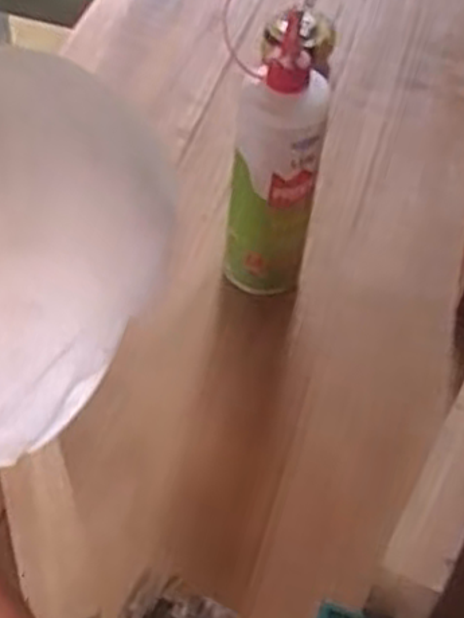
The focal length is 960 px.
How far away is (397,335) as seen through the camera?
77.8cm

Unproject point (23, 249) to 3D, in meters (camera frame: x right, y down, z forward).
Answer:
(-0.066, -0.019, 0.303)

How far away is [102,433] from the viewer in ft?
2.268

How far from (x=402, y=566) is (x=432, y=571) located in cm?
1.8

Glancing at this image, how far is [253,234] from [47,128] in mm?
444

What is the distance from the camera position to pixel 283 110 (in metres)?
0.665

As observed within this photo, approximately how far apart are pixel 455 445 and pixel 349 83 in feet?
1.674

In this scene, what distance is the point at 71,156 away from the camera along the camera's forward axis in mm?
308

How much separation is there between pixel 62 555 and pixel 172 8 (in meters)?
0.742

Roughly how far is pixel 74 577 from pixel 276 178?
314 mm

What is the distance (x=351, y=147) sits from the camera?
0.932m

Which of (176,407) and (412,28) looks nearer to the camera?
(176,407)

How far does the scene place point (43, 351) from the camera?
0.327m

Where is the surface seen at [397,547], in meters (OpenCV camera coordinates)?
(0.098, 0.142, 0.564)

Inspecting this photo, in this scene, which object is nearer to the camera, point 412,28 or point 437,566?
point 437,566

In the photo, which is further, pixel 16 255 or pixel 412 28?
pixel 412 28

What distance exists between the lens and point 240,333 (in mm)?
759

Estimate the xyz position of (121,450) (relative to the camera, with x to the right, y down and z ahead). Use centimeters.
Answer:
(-8.0, 10.3, 68.4)

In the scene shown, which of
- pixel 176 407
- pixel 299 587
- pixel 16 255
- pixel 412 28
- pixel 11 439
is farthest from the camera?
pixel 412 28

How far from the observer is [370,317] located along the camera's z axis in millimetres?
795

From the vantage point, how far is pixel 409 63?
1035mm

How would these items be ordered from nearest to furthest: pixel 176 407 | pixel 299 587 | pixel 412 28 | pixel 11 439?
1. pixel 11 439
2. pixel 299 587
3. pixel 176 407
4. pixel 412 28

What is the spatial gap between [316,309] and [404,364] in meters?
0.093
